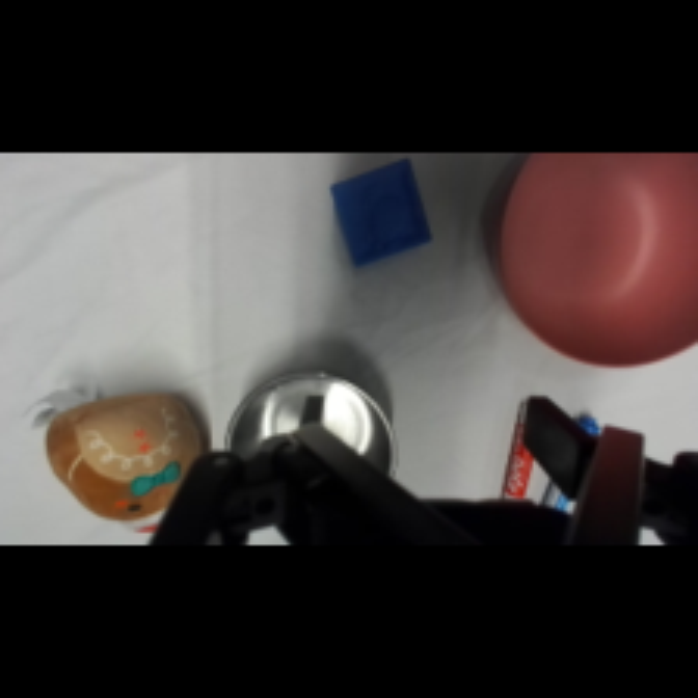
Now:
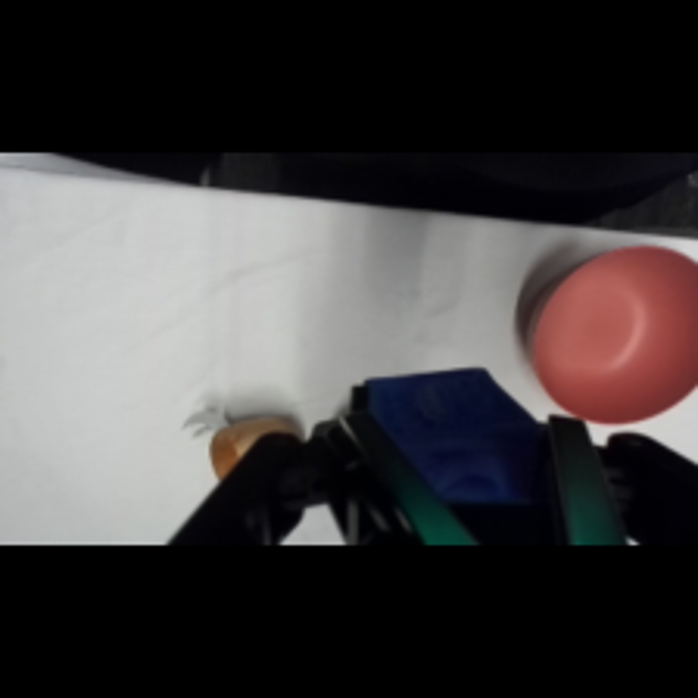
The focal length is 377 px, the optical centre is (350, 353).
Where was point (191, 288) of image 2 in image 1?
[33, 219]
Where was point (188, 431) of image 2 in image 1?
[30, 417]
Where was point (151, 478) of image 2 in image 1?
[9, 490]
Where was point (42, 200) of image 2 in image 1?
out of view
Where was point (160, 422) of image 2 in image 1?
[12, 411]
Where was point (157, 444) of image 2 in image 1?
[12, 442]
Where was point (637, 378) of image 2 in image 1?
[652, 305]
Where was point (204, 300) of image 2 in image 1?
[52, 236]
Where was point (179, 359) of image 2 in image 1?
[27, 322]
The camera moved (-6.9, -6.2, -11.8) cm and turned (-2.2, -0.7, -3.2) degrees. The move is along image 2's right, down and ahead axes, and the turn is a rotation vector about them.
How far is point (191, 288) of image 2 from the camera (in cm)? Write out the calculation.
Match in image 1: (33, 219)
Lens distortion: small
With the camera's turn undone = (33, 219) rotated by (2.2, 0.7, 3.2) degrees = (44, 186)
Disparity in x = 44 - 191 = -147 px
Pixels from centre = 44 - 350 = -306 px
Depth = (focal length · move right - pixels from centre · move ahead) / disparity = (377 · (-6.9) - (-306) · (-11.8)) / (-147) = (-2601.3 - 3610.8) / (-147) = -6212.1 / (-147) = 42.3 cm
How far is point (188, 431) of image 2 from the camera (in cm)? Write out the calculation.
Match in image 1: (30, 417)
Lens distortion: small
With the camera's turn undone = (30, 417) rotated by (2.2, 0.7, 3.2) degrees = (37, 384)
Disparity in x = 37 - 188 = -151 px
Pixels from centre = 37 - 350 = -313 px
Depth = (focal length · move right - pixels from centre · move ahead) / disparity = (377 · (-6.9) - (-313) · (-11.8)) / (-151) = (-2601.3 - 3693.4) / (-151) = -6294.7 / (-151) = 41.7 cm
